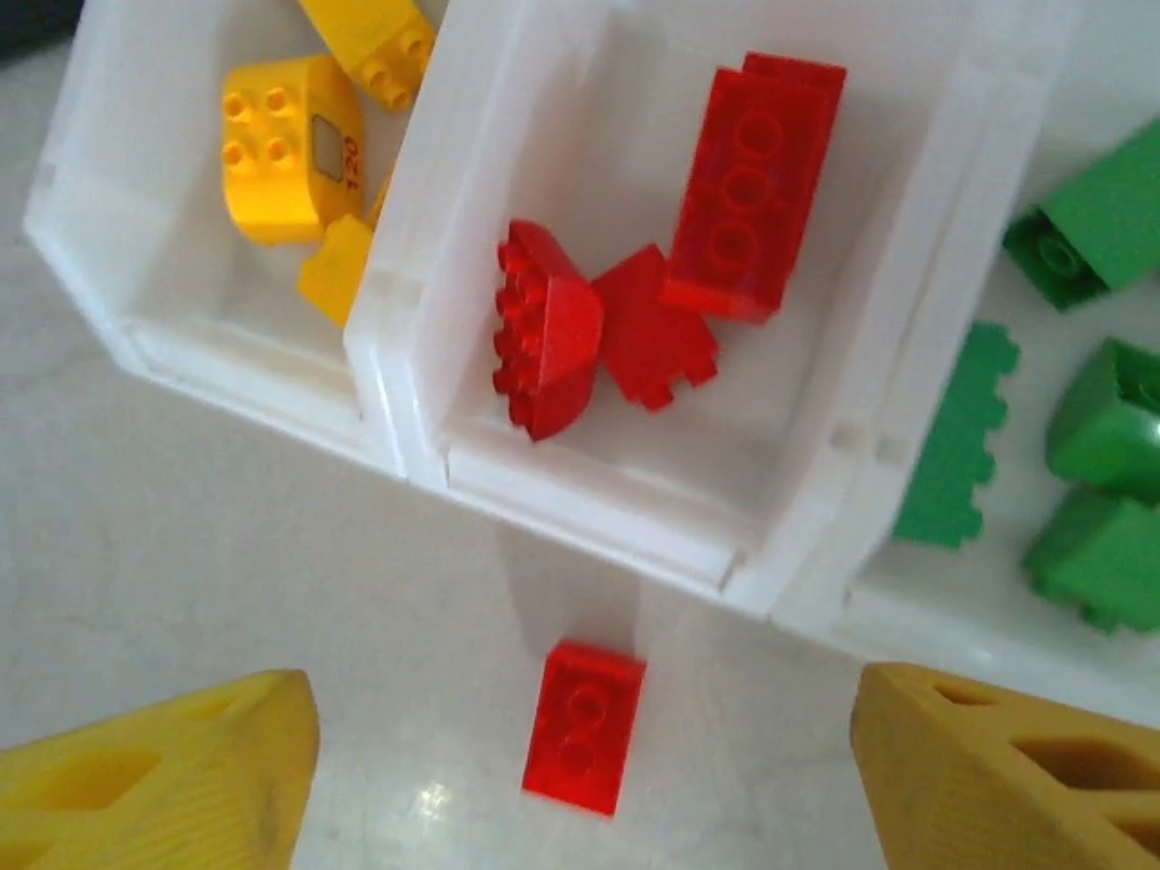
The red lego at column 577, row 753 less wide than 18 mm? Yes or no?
No.

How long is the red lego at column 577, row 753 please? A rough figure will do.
Probably 50 mm.

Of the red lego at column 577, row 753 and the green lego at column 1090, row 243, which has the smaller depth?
Looks like the green lego.

